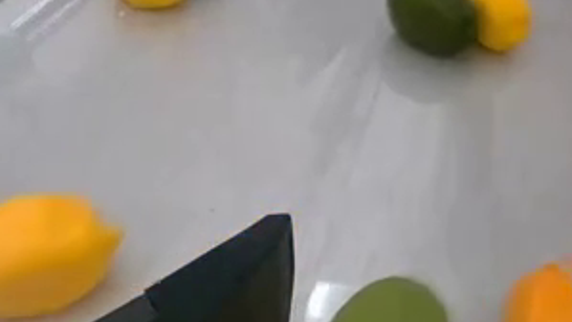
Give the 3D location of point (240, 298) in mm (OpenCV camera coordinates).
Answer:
(-5, 17, 81)

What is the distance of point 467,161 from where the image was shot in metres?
0.375

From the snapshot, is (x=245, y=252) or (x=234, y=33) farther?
(x=234, y=33)

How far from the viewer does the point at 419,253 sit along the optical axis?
325mm

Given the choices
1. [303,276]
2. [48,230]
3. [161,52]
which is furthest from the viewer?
[161,52]

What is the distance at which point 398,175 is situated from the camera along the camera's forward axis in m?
0.367

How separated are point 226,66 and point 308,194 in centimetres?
13.3

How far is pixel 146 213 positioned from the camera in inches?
13.65

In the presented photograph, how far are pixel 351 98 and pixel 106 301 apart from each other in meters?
0.200

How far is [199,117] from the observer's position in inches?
15.83

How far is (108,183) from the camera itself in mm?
363

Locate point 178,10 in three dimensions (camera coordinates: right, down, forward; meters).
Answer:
(-0.080, -0.116, 0.492)

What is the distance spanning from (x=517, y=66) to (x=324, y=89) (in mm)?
152

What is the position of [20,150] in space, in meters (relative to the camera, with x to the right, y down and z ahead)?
(-0.150, -0.006, 0.381)

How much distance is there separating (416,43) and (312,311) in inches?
9.15

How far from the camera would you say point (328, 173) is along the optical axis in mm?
367

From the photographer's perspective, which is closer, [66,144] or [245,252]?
[245,252]

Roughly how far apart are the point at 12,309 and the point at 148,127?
139mm

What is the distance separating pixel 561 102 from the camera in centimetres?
41.7

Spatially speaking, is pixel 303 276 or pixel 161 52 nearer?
pixel 303 276

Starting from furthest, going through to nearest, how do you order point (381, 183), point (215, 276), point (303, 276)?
point (381, 183), point (303, 276), point (215, 276)

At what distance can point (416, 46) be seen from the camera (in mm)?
461

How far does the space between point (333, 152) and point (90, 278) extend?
0.155 m
